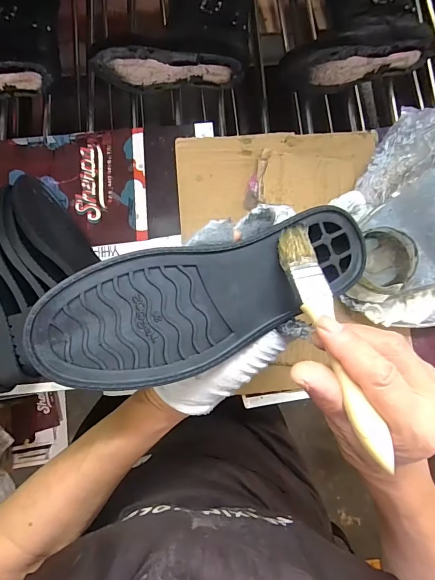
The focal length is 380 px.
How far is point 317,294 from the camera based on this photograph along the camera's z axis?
0.744ft

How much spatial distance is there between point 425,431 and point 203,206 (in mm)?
347

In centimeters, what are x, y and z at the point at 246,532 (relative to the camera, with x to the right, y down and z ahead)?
(1.7, 14.5, 22.5)

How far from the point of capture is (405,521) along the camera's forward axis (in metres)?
0.260

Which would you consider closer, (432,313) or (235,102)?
(432,313)

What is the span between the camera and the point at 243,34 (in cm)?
53.8

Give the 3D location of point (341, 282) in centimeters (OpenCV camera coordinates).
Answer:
(8.7, -0.5, 26.4)

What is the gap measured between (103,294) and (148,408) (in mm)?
105

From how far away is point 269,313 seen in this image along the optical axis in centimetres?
25.2

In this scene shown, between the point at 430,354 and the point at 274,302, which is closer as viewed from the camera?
the point at 274,302

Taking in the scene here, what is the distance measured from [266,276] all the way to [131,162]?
0.321 metres

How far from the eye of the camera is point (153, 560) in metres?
0.185

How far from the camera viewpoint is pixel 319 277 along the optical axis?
23.3cm

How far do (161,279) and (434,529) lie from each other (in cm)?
26.0

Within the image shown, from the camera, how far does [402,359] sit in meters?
0.206

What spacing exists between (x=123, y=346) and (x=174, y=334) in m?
0.032

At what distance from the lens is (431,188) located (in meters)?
0.350

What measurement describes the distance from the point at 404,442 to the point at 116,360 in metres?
0.164

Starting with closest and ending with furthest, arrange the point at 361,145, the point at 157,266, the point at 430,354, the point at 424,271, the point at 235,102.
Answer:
the point at 157,266 < the point at 424,271 < the point at 430,354 < the point at 361,145 < the point at 235,102

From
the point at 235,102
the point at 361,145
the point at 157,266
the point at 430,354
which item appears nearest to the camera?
the point at 157,266

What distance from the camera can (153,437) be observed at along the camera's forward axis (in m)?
0.284

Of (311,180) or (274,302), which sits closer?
(274,302)

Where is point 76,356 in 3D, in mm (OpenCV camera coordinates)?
(-80, 38, 214)
